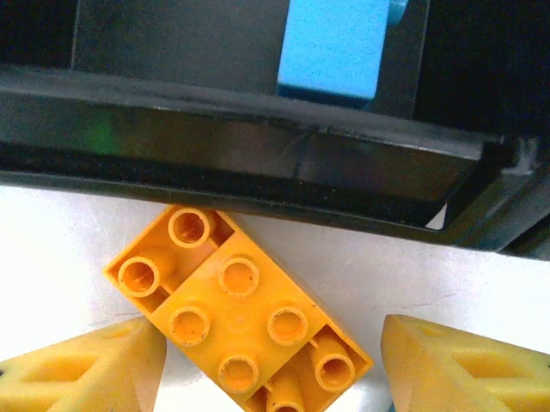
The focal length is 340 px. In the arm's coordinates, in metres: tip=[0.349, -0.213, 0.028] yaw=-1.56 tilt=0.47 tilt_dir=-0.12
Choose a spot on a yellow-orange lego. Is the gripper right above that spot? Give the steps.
Yellow-orange lego: at (236, 323)
Going straight down, the gripper lands at: (272, 334)
Offset right in the image ≈ -0.009 m
Offset up in the image ≈ 0.009 m
Image right, in the arm's axes = (cos(yaw), sin(yaw)) = (cos(-1.56), sin(-1.56)) = (0.011, -1.000)
Image up, in the arm's axes = (-sin(yaw), cos(yaw)) = (1.000, 0.011)
Move = offset right * image right + offset up * image up = -0.009 * (0.011, -1.000) + 0.009 * (1.000, 0.011) = (0.009, 0.009) m
New position = tip + move = (0.349, -0.213) + (0.009, 0.009) = (0.358, -0.204) m
Distance to move = sqrt(0.009^2 + 0.009^2) = 0.013 m
Lined up (within 0.02 m)? 0.013 < 0.02, so yes
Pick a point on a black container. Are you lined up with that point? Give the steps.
Black container: at (258, 167)
Going straight down, the gripper lands at: (272, 334)
Offset right in the image ≈ -0.005 m
Offset up in the image ≈ 0.042 m
Image right, in the arm's axes = (cos(yaw), sin(yaw)) = (cos(-1.56), sin(-1.56)) = (0.011, -1.000)
Image up, in the arm's axes = (-sin(yaw), cos(yaw)) = (1.000, 0.011)
Move = offset right * image right + offset up * image up = -0.005 * (0.011, -1.000) + 0.042 * (1.000, 0.011) = (0.042, 0.005) m
New position = tip + move = (0.349, -0.213) + (0.042, 0.005) = (0.391, -0.208) m
Distance to move = sqrt(0.042^2 + 0.005^2) = 0.042 m
Lined up (within 0.02 m)? 0.042 >= 0.02, so no
